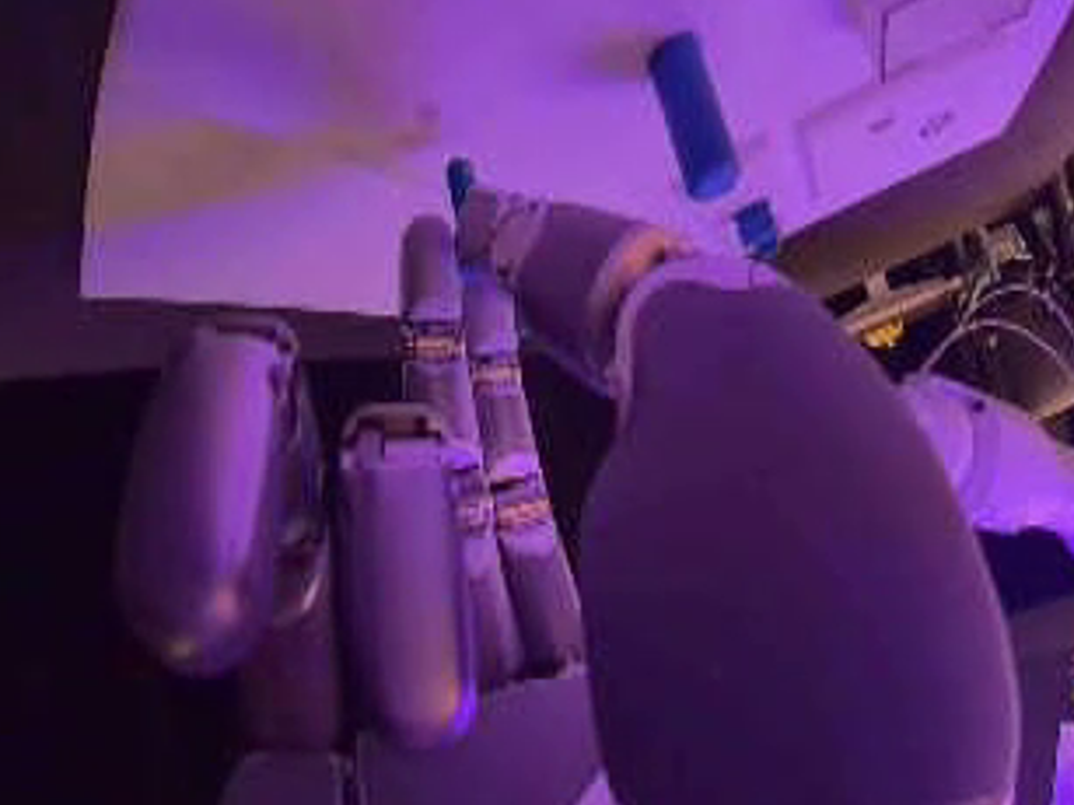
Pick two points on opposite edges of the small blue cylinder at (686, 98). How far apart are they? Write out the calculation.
True size ≈ 4.4 cm
Opposite edges: (667, 41), (718, 193)
Apparent size = √((718 − 667)² + (193 − 41)²) = 160 px
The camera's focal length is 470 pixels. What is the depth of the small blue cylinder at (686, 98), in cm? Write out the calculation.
Depth = focal length × true size / apparent size = 470 × 4.4 / 160 = 12.9 cm
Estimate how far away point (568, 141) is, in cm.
17.1
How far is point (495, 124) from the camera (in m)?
0.148
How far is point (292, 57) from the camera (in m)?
0.093
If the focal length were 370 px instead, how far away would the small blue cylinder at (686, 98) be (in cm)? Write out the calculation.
Depth = focal length × true size / apparent size = 370 × 4.4 / 160 = 10.2 cm
